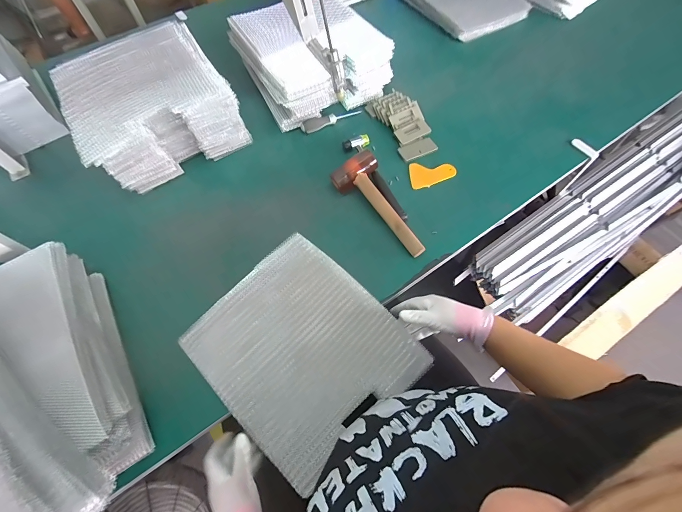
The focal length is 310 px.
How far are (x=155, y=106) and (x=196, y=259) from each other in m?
0.308

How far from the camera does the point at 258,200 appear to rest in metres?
0.741

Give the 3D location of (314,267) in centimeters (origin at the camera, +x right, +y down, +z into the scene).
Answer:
(-4.8, 2.1, 56.4)

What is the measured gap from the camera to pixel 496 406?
0.285m

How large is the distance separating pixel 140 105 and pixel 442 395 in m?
0.692

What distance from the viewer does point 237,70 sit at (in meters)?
0.851

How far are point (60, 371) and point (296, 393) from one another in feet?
1.075

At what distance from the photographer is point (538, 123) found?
756 mm

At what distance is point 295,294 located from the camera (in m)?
0.546

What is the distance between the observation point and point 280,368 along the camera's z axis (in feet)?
1.625

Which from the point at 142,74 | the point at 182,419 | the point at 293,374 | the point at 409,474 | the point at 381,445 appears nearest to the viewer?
the point at 409,474

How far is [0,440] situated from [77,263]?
292 millimetres

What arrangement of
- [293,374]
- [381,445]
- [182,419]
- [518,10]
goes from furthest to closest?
[518,10]
[182,419]
[293,374]
[381,445]

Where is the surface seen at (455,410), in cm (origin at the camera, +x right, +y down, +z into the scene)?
(11.0, 14.8, 29.8)

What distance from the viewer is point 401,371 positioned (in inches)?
19.80

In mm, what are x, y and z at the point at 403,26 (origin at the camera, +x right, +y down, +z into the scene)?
(199, -732, 989)

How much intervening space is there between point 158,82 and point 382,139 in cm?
47.5

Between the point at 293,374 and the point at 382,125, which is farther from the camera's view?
the point at 382,125

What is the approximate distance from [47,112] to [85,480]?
79.2 cm

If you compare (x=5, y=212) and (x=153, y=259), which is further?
(x=5, y=212)

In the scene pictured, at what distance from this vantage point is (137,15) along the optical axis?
6.268 ft

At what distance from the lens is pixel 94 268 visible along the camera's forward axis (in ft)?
1.902

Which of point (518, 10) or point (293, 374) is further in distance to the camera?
point (518, 10)
